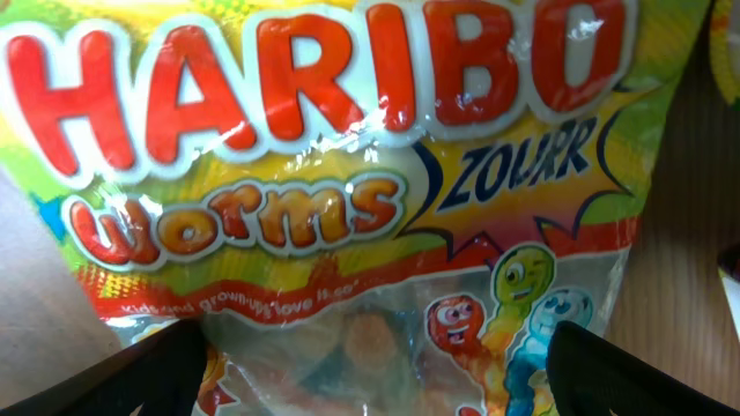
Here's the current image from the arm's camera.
From the wrist camera's point of view, how high or low is the packet at (340, 175) relative to the gripper's aim? Roughly is fine. Say it as you would aloud.
Answer: Up five centimetres.
Checking: how far is the packet at (340, 175) from my camera right now? Roughly is fine. Say it as you would aloud.
Answer: Seven centimetres.
